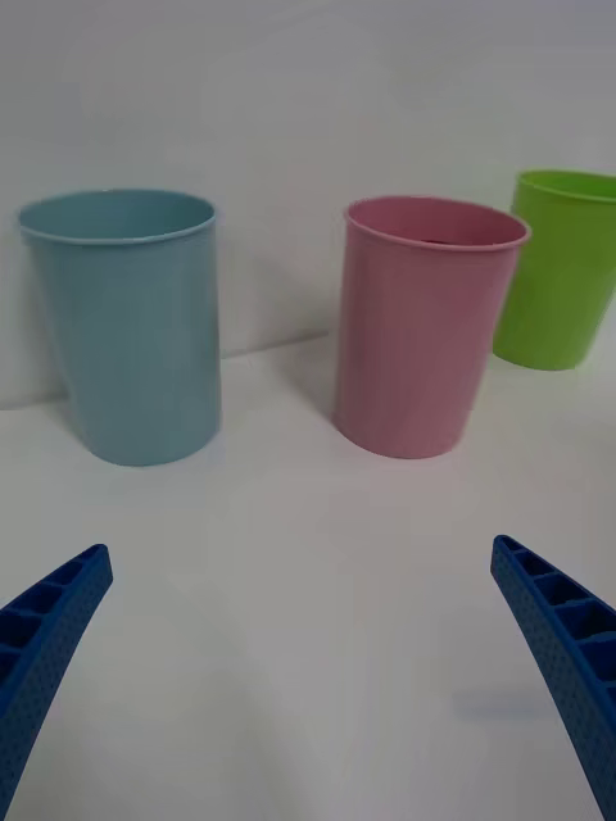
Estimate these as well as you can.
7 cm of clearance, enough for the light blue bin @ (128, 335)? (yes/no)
No.
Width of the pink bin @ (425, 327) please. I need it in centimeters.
I'd estimate 14.0 cm.
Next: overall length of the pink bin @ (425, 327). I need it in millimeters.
268 mm.
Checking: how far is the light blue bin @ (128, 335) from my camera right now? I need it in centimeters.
40.9 cm or so.
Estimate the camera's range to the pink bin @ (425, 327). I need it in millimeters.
The depth is 425 mm.
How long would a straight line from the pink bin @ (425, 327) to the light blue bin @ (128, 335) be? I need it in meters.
Somewhere around 0.245 m.
